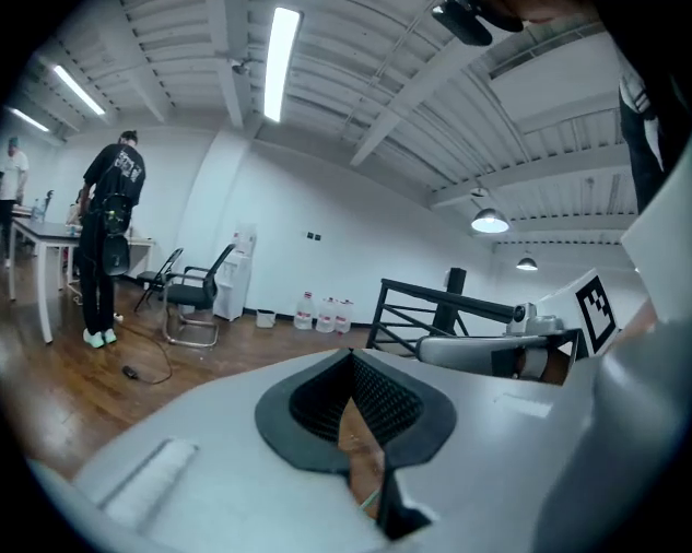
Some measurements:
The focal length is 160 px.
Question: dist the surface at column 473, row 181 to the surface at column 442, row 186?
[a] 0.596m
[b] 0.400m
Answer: [a] 0.596m

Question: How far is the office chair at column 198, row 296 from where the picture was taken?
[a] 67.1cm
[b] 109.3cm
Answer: [b] 109.3cm

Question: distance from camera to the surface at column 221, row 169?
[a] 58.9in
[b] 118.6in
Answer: [a] 58.9in

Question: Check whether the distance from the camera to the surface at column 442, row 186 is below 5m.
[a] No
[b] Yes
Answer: [b] Yes

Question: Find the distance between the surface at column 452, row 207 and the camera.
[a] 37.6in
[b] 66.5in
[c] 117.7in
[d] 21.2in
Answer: [c] 117.7in

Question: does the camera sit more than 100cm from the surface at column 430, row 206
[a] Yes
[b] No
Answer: [a] Yes

